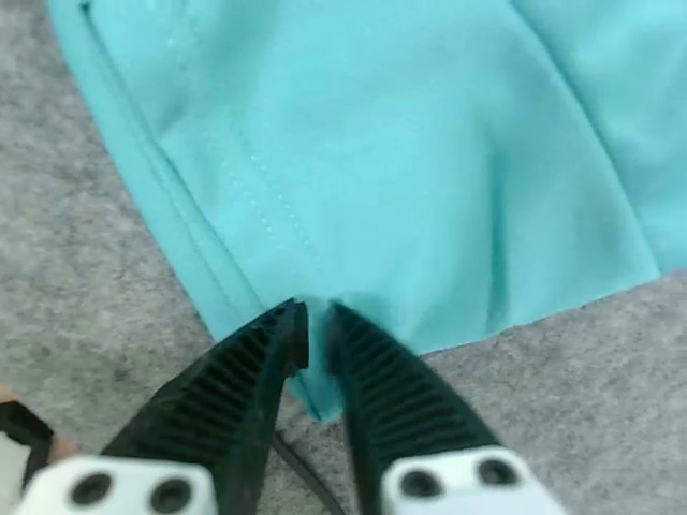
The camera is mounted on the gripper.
- whether the spot at x=212, y=344 is farther from the viewer than the spot at x=126, y=471
Answer in JSON.
- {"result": true}
- Checking: how far is the spot at x=62, y=411 from my camera right now in m? Answer in JSON.
- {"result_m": 0.122}
- Which lies at a shorter distance from the camera: the spot at x=664, y=64 or the spot at x=156, y=425? Answer in JSON.
- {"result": "spot at x=156, y=425"}
- If you stretched a string from the spot at x=664, y=64 straight to the spot at x=304, y=378, how long would it be in m? Answer in JSON.
- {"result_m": 0.116}
- please estimate depth for the spot at x=304, y=378
Answer in m. Answer in JSON.
- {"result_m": 0.128}
